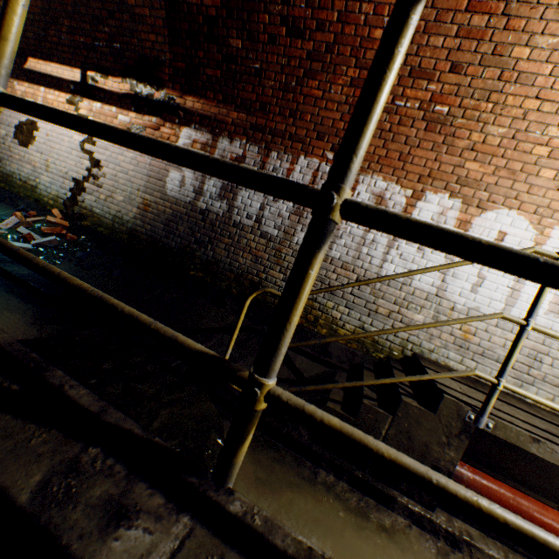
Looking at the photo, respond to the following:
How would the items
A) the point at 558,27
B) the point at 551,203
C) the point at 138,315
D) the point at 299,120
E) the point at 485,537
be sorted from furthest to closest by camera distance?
the point at 299,120, the point at 551,203, the point at 558,27, the point at 485,537, the point at 138,315

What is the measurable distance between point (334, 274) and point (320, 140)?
181 cm

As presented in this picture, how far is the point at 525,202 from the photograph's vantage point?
10.1ft

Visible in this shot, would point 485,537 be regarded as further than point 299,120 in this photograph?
No

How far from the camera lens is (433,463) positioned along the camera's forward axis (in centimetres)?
214

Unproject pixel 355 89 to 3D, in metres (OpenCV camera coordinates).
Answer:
(0.93, -2.31, 3.40)

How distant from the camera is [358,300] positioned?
12.0 feet

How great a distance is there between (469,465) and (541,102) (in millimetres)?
3459

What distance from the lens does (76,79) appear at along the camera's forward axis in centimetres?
503

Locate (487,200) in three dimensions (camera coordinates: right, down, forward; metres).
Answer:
(2.38, -0.90, 3.19)

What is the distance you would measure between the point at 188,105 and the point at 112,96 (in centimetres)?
161

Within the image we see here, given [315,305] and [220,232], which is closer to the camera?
[315,305]

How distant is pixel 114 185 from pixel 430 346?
551 centimetres

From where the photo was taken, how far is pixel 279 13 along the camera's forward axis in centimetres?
334

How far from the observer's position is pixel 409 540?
197 centimetres

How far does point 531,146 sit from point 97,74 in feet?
21.1

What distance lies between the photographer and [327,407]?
7.79 ft

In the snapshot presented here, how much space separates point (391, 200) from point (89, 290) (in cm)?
350

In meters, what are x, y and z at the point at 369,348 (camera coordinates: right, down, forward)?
(1.16, 0.89, 3.62)

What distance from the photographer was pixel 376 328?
360 centimetres

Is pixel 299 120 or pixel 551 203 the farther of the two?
pixel 299 120

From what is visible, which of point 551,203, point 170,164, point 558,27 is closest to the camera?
point 558,27

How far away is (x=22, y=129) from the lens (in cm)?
551
